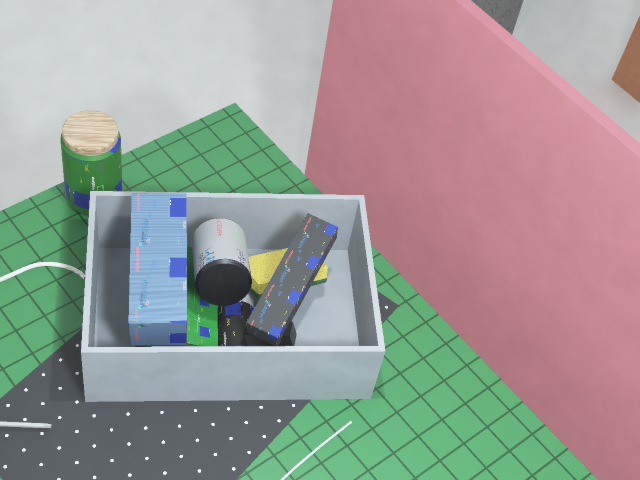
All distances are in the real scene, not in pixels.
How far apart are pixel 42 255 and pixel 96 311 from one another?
127mm

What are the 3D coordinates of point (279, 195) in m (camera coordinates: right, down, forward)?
(-0.057, -0.062, 1.579)

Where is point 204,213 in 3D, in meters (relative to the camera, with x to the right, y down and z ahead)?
(-0.162, -0.037, 1.589)

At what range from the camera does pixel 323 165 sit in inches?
83.12

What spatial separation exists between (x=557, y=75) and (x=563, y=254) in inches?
11.01

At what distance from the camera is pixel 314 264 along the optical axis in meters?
1.486

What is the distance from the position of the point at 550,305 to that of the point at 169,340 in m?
0.626

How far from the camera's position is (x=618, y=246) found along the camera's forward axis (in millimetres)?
1561

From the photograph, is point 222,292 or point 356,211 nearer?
point 222,292

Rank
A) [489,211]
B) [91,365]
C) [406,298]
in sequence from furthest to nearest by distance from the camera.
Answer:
1. [489,211]
2. [406,298]
3. [91,365]

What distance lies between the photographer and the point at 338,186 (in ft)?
6.894

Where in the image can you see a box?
(158, 269)

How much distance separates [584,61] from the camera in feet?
11.310

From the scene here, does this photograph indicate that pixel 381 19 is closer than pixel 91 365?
No

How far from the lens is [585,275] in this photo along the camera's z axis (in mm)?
1645

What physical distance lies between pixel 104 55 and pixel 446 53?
1.754 metres

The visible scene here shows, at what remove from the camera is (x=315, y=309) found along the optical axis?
1.609 metres

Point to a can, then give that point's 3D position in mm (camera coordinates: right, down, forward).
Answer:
(221,262), at (-126, 29, 1447)

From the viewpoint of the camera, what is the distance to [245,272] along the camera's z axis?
4.788 feet
